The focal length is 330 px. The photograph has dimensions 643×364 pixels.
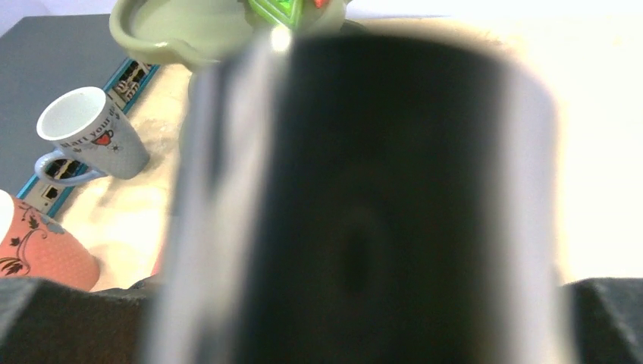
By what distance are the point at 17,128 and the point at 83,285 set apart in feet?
0.793

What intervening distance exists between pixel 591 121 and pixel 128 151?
47.3 cm

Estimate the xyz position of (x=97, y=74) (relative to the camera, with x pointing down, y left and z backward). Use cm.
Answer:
(-14.8, 30.3, -42.8)

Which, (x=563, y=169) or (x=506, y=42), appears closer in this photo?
(x=563, y=169)

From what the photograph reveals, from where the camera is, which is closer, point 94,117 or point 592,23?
point 94,117

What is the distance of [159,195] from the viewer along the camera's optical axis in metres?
0.356

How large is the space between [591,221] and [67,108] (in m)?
0.495

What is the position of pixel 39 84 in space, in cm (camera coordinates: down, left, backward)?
(-13.9, 38.7, -43.7)

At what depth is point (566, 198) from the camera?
279mm

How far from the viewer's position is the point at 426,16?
1.495 feet

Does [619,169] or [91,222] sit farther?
[91,222]

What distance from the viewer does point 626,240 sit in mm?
254

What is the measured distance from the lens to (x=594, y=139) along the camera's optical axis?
0.306 m

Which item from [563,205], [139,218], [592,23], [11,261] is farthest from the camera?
[592,23]

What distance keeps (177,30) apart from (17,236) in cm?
19.8

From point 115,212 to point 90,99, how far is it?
4.68 inches

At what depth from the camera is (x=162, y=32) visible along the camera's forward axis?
10.98 inches

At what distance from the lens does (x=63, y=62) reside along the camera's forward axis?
18.05 inches

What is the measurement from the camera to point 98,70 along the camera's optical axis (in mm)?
431

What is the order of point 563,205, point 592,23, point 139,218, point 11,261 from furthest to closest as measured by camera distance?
1. point 592,23
2. point 139,218
3. point 563,205
4. point 11,261

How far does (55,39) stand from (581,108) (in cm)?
70.7

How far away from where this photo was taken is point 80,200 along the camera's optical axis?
370 mm

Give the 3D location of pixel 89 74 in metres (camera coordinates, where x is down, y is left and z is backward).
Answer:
(-0.149, 0.316, -0.431)
